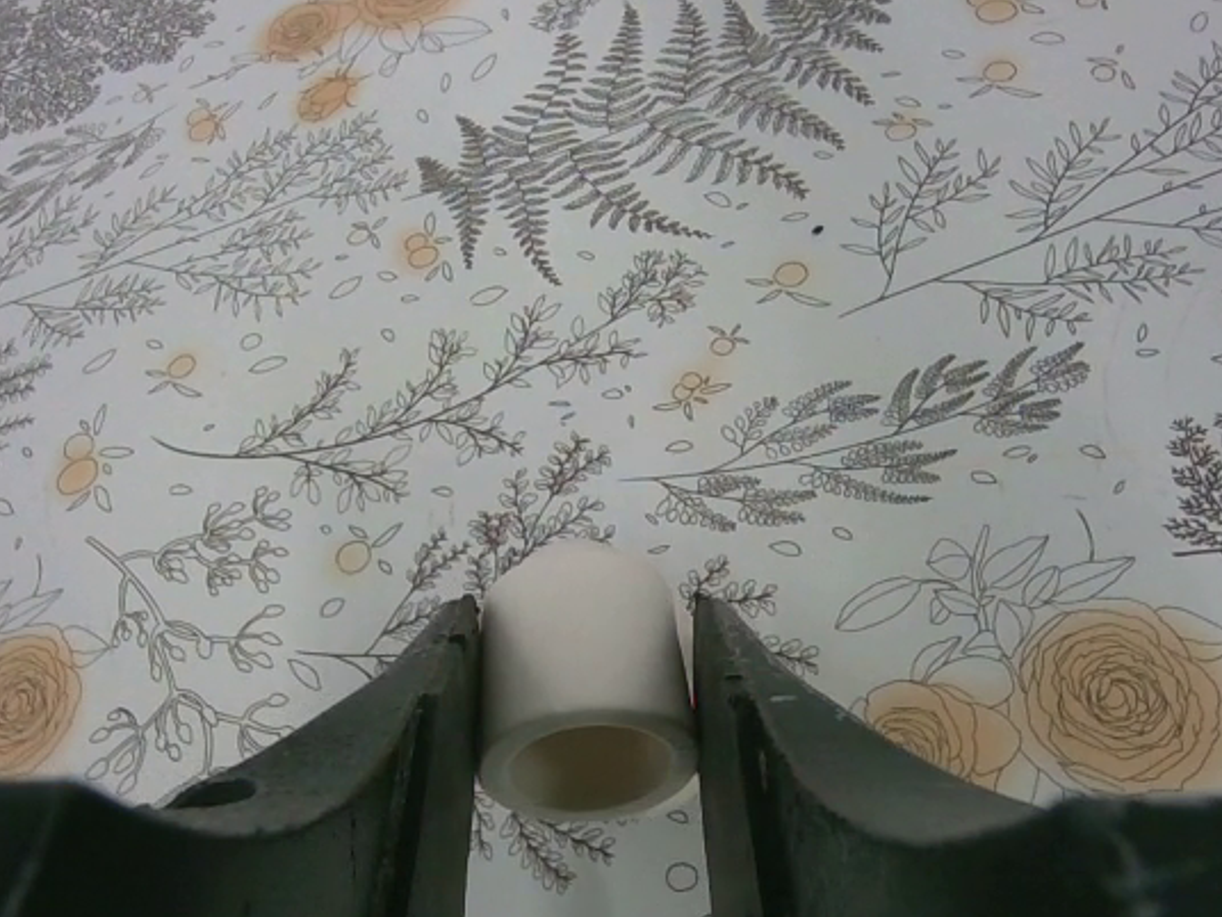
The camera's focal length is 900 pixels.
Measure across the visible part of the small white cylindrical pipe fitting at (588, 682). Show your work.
Actual span ≈ 4.5 cm
Edge pixels: (588, 541), (588, 820)
Apparent span = 820 − 541 = 279 px
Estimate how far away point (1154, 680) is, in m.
0.179
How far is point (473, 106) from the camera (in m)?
0.283
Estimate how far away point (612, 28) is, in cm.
28.5
